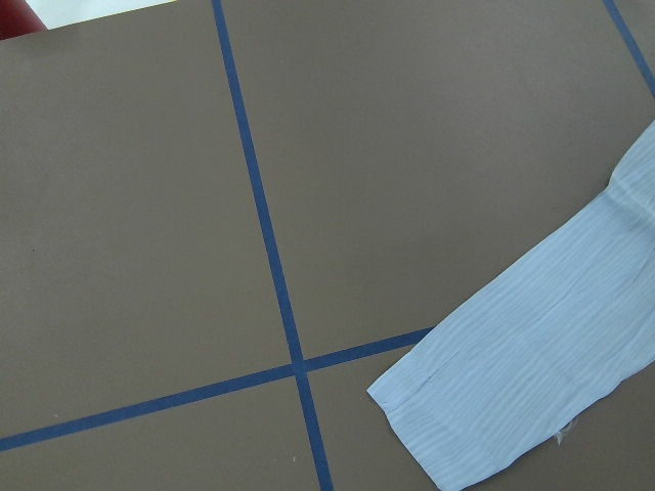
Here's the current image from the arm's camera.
Input: Depth to pixel column 204, row 229, please. Roughly is fine. Use a full sentence.
Output: Relative to the camera, pixel column 204, row 229 sits at a depth of 17 inches.
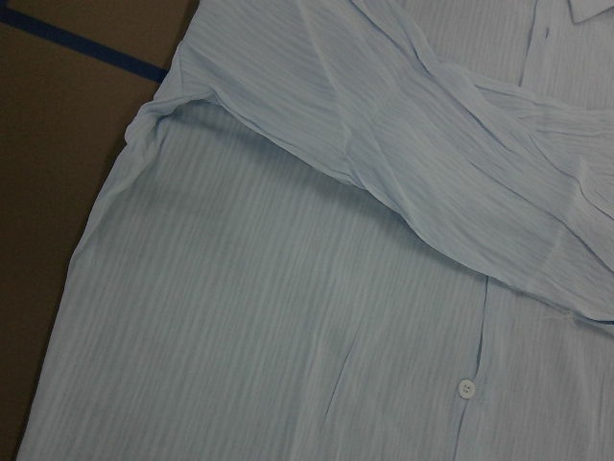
Input: Depth to pixel column 306, row 156, please. Roughly is fine. Use a full sentence.
Output: Relative to the camera, pixel column 306, row 156 sits at a depth of 12 inches.
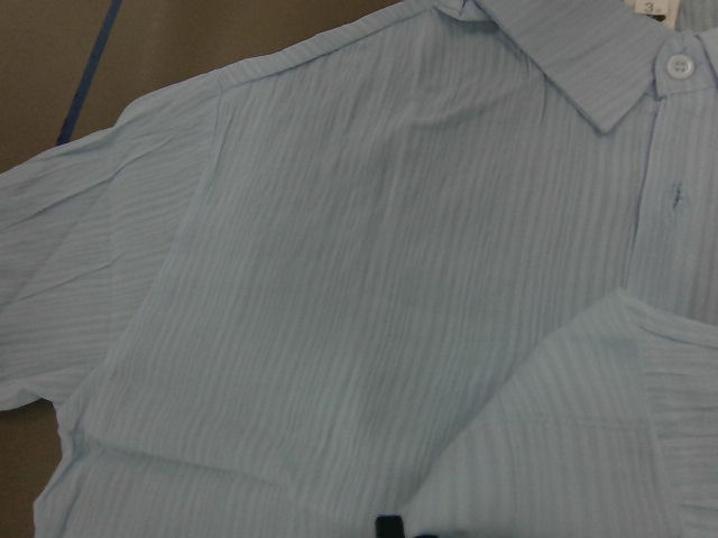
Input: Depth to pixel column 63, row 288, please. Roughly is fine. Use a full sentence.
Output: Relative to the camera, pixel column 63, row 288 sits at a depth of 13 inches.
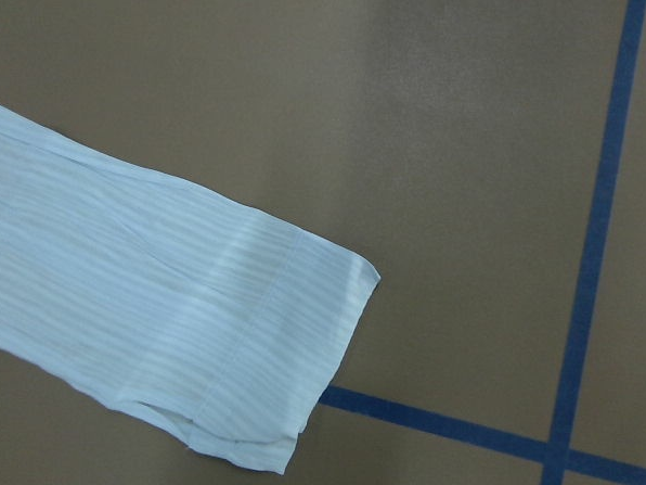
Input: Depth to pixel column 190, row 333, please. Roughly is fine. Use a full sentence.
Output: Relative to the camera, pixel column 190, row 333 sits at a depth of 10 inches.
